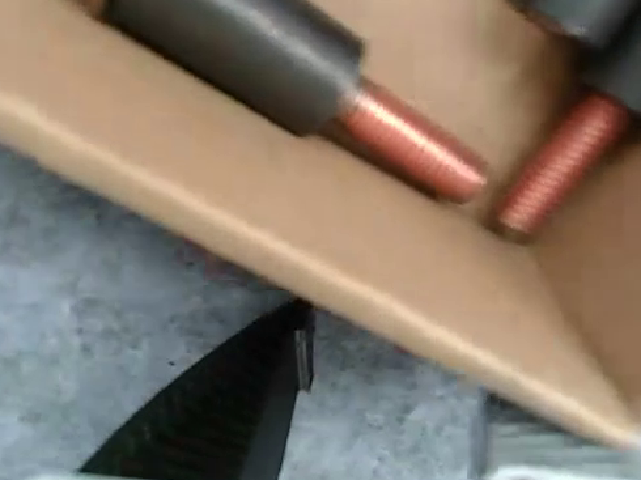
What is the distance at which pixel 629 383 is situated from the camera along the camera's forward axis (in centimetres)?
9.9

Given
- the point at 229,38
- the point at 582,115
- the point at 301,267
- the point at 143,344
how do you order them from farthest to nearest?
the point at 143,344 → the point at 582,115 → the point at 229,38 → the point at 301,267

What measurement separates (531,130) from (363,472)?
9.6cm

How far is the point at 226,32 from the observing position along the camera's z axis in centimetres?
9.7

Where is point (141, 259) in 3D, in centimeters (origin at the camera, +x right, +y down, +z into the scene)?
(-4.0, 0.4, 13.3)

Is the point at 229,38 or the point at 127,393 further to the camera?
the point at 127,393

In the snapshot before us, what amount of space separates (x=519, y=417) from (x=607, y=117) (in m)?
0.06

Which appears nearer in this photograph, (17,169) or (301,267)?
(301,267)

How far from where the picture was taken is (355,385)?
5.78 inches

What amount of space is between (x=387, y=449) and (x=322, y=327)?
3.8 centimetres

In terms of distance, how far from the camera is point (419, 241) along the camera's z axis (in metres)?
0.10

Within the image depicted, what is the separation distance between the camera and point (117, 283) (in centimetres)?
13.4

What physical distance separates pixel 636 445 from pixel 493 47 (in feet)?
0.26

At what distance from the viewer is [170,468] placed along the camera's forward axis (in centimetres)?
8.7

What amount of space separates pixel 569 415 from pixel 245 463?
0.05m

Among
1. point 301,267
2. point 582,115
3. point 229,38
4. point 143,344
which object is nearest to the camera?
point 301,267

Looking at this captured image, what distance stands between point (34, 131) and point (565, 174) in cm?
10.1

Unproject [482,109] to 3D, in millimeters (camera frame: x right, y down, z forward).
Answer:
(35, -28, 127)

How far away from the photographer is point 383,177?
0.12 metres

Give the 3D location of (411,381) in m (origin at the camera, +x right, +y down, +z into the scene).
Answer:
(0.023, 0.035, 0.147)

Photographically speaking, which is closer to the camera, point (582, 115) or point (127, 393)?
point (582, 115)

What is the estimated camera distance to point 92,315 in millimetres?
136

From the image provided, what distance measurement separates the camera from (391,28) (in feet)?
0.39
